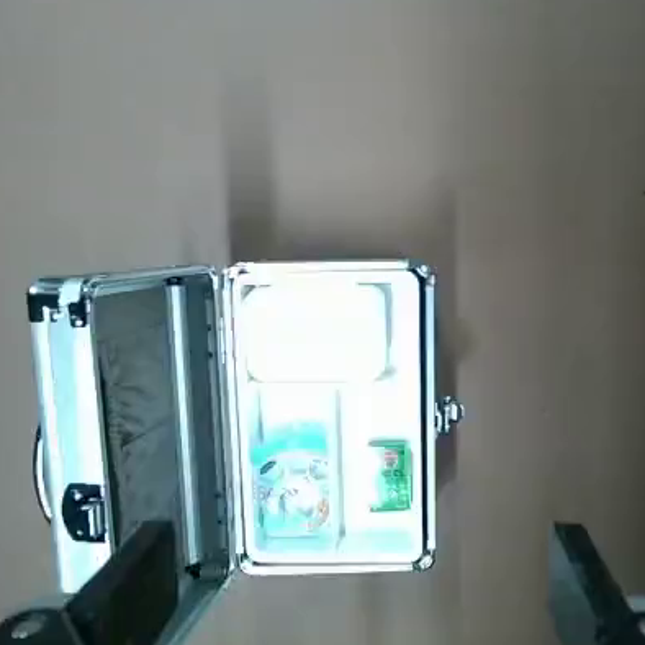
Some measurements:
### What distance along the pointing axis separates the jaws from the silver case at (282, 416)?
Approx. 36.8 centimeters

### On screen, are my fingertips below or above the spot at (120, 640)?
Above

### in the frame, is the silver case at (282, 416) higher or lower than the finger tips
Higher

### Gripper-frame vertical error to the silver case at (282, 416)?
Down by 7.2 centimeters

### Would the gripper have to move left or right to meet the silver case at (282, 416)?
Left

